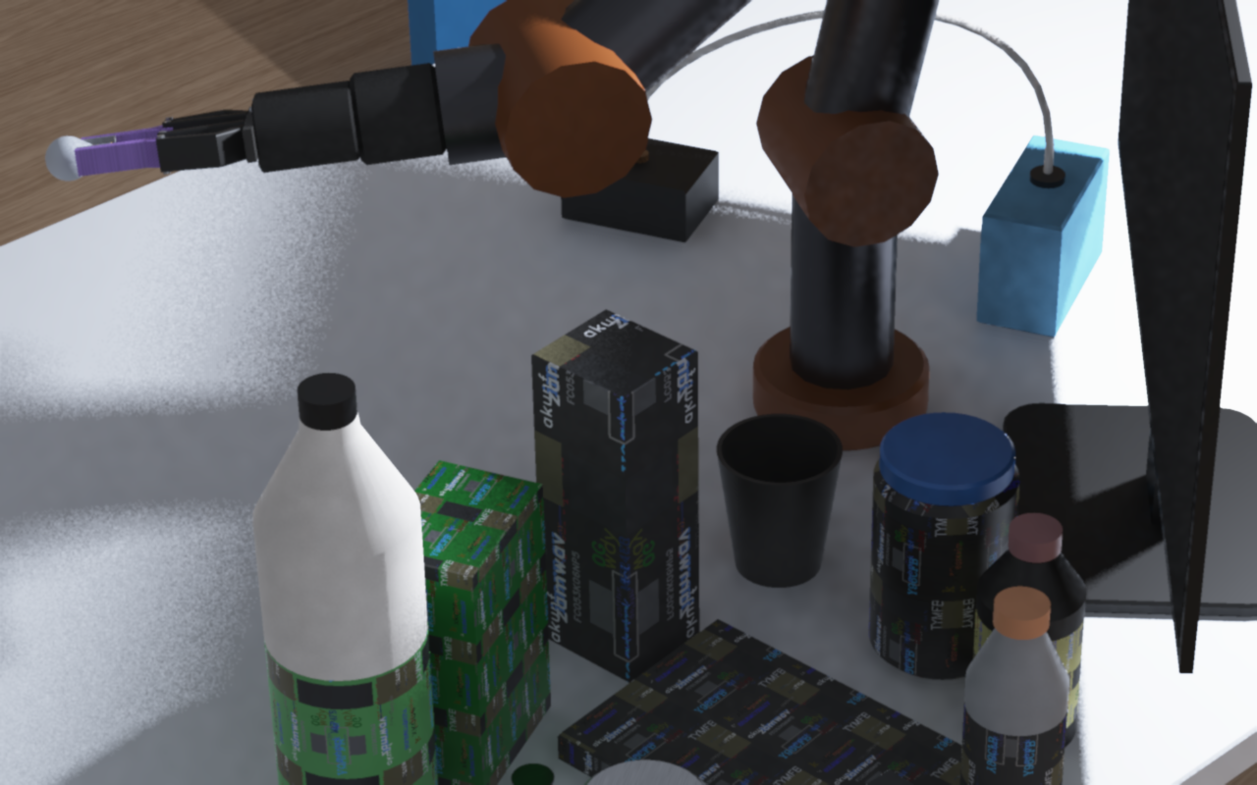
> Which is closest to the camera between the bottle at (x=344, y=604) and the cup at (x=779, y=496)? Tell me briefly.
The bottle.
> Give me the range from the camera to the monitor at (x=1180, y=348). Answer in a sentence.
Its depth is about 1.82 m.
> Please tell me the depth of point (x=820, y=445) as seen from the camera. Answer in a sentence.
Its depth is about 2.04 m.
